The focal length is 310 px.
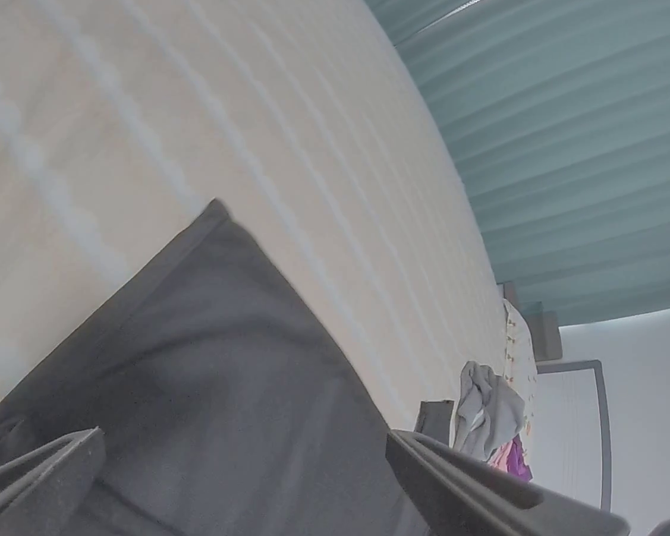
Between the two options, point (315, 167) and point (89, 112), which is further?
point (315, 167)

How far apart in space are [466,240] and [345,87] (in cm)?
64.3

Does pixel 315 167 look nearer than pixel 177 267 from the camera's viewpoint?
No

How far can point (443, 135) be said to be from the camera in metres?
1.420

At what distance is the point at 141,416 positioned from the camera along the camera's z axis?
0.134 metres

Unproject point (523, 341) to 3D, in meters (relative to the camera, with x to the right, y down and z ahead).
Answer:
(0.842, 0.303, 1.293)

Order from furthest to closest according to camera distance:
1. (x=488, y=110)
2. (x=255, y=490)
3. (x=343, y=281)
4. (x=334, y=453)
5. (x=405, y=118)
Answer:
(x=488, y=110) → (x=405, y=118) → (x=343, y=281) → (x=334, y=453) → (x=255, y=490)

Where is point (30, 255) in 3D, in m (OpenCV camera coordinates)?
(-0.153, -0.010, 0.108)

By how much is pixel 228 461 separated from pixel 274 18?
524mm

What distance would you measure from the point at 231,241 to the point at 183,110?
4.50 inches

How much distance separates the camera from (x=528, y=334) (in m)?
1.355

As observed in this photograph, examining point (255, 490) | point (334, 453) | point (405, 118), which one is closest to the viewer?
point (255, 490)

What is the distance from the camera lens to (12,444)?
0.254 feet

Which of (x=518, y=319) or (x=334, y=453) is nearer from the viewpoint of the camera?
(x=334, y=453)

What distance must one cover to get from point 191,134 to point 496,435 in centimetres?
70.3

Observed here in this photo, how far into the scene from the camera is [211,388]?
178mm

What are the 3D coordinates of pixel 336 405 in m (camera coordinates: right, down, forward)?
(0.005, 0.130, 0.281)

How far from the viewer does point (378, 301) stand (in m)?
0.391

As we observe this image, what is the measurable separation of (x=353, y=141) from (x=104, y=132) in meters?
0.344

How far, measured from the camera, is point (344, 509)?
0.855ft

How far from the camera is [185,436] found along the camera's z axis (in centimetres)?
15.4

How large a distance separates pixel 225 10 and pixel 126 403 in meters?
0.408

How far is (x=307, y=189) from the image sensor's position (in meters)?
0.317
